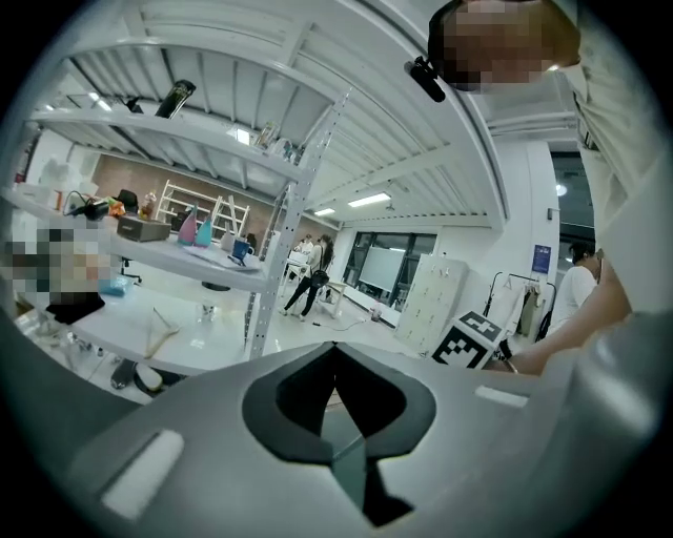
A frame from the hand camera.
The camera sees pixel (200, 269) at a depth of 16 in.
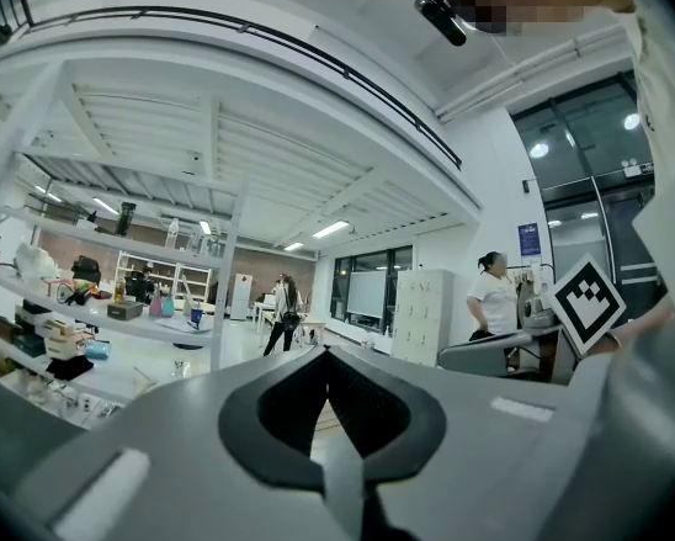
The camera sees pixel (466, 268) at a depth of 112 in.
